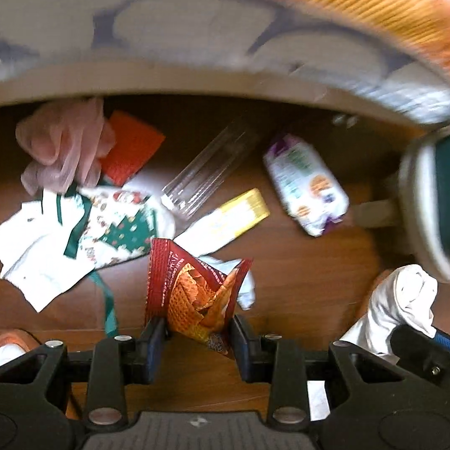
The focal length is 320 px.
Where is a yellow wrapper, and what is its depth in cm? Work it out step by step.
Pixel: (235, 216)
Opposite edges: (213, 210), (232, 240)
Apparent size = sqrt((232 - 213)**2 + (240 - 210)**2) = 36 px
Actual size ~ 4.9 cm
Depth = focal length * actual size / apparent size = 320 * 4.9 / 36 = 43.6 cm
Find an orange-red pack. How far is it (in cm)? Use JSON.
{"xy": [130, 145], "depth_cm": 42.3}
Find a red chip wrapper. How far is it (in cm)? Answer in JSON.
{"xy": [197, 292], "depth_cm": 13.8}
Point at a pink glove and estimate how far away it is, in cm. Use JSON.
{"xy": [67, 145], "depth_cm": 33.9}
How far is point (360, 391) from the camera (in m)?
0.063
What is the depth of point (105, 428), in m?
0.056
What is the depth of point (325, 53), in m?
0.195
